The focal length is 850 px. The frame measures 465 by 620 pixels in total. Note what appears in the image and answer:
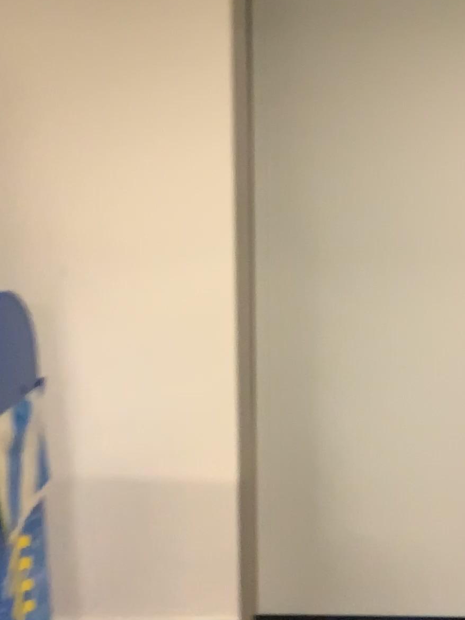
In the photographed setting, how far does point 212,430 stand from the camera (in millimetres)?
2203

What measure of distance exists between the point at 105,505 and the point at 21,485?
51cm

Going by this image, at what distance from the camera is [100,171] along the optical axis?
206 cm

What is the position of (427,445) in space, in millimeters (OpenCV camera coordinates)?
(533, 372, 2318)

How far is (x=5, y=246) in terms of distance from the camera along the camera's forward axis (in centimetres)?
213

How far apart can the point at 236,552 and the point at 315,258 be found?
2.67ft

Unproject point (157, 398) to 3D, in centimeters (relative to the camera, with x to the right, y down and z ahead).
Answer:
(-19, 22, 220)

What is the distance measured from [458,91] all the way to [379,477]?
1.05 m

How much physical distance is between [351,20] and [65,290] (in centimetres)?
97

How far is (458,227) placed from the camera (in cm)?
217

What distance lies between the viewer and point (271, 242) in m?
2.22

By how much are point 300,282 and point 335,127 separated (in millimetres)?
409

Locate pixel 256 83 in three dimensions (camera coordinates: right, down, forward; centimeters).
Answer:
(6, -56, 212)

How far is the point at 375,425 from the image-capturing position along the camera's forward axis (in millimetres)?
2315

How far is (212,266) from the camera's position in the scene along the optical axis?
2.10 metres

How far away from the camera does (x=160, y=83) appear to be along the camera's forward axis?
2008 mm

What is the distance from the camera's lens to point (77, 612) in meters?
2.35
